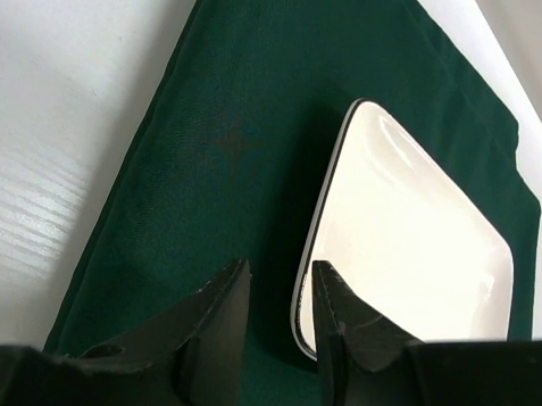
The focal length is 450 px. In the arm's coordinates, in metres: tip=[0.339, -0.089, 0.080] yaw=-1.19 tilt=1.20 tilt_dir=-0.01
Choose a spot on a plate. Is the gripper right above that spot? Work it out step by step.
Plate: pixel (415, 239)
Where the gripper would land: (187, 274)
Error right in the picture ≈ 0.177 m
Error up in the picture ≈ 0.027 m
Picture right, in the arm's axes = (cos(yaw), sin(yaw)) = (cos(-1.19), sin(-1.19)) = (0.372, -0.928)
Picture up, in the arm's axes = (-sin(yaw), cos(yaw)) = (0.928, 0.372)
Move = error right * picture right + error up * picture up = 0.177 * (0.372, -0.928) + 0.027 * (0.928, 0.372) = (0.091, -0.154) m
New position = tip + move = (0.339, -0.089) + (0.091, -0.154) = (0.430, -0.243) m
Distance to move = sqrt(0.091^2 + (-0.154)^2) = 0.179 m
Lined up (within 0.02 m)? 0.179 >= 0.02, so no
